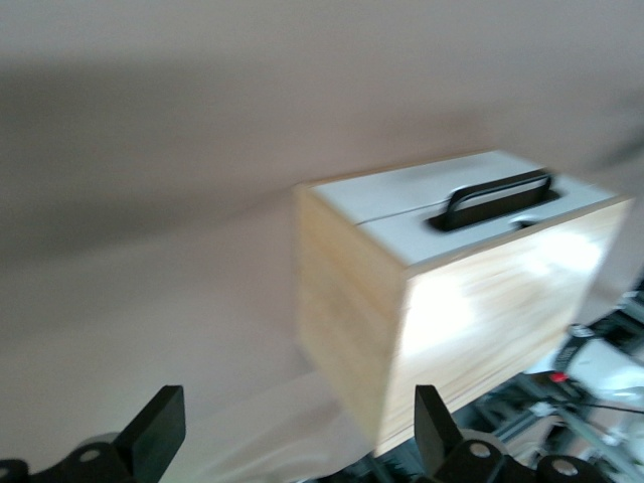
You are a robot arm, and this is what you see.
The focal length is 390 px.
What's the camera depth reading for the handle at <498, 196> (m)? Use a full sentence.
Answer: From where the picture was taken, the handle at <498, 196> is about 0.414 m away.
Compute the depth of the spot at <532, 38> in camera coordinates. (Unit: m) Use a full sentence.
Answer: From the lens, the spot at <532, 38> is about 0.546 m away.
Range to the cabinet at <483, 322> (m)? Use a full sentence.
Answer: From the viewpoint of this photo, the cabinet at <483, 322> is 0.415 m away.
Which one is deeper in the image, the spot at <615, 92> or the spot at <365, 283>? Use a full sentence.
Answer: Seen from the camera, of the spot at <365, 283> and the spot at <615, 92> the further one is the spot at <615, 92>.
Find out if the spot at <478, 225> is farther than 0.6 m from the camera
Yes or no?
Answer: No.
Depth reading at the spot at <254, 98> (m)? Use a full sentence.
Answer: The camera sees the spot at <254, 98> at a depth of 0.388 m.
